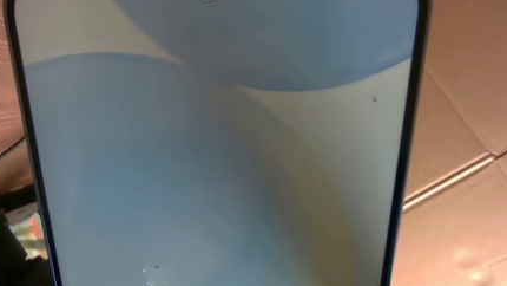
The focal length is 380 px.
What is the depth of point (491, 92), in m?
0.72
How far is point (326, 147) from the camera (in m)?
0.07
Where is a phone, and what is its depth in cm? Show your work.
Location: (218, 73)
Endpoints: (34, 172), (405, 172)
Size in the image = 405 - 34 = 371 px
Actual size ~ 7.4 cm
Distance from the camera = focal length * actual size / size in the image = 380 * 7.4 / 371 = 7.6 cm
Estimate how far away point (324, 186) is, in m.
0.08
